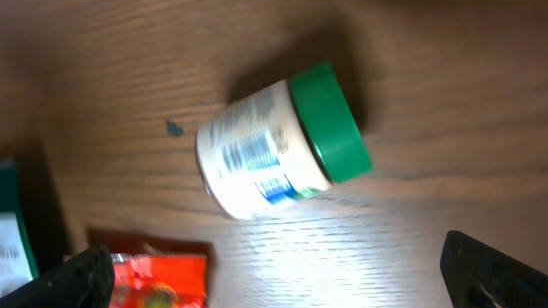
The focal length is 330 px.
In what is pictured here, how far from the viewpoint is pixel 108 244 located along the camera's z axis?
0.893 feet

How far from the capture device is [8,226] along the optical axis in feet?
0.79

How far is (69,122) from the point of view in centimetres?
25.6

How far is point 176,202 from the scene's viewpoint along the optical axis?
25.2cm

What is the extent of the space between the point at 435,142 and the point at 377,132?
3.6cm

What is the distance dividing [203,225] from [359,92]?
0.15 m

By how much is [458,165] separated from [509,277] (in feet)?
0.51

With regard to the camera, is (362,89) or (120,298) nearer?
(362,89)

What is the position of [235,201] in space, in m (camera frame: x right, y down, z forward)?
(-0.020, 0.025, 0.170)

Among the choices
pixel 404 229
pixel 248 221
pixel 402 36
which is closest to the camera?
pixel 402 36

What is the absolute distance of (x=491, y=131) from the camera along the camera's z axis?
0.20 m

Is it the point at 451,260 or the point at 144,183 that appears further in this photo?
the point at 144,183

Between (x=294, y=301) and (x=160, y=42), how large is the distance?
216mm

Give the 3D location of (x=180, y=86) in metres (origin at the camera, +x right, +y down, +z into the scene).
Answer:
(-0.067, -0.049, 0.232)

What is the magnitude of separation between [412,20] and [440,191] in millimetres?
110

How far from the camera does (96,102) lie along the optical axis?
9.77 inches

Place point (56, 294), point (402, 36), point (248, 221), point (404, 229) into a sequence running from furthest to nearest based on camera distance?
point (248, 221)
point (404, 229)
point (402, 36)
point (56, 294)

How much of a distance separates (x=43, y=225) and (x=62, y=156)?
2.75 inches

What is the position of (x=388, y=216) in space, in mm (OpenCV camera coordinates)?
(78, 43, 222)

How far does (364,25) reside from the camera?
20.1 centimetres

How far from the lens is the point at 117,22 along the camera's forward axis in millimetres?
232

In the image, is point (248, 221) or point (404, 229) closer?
point (404, 229)

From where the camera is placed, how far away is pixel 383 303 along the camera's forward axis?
0.774ft
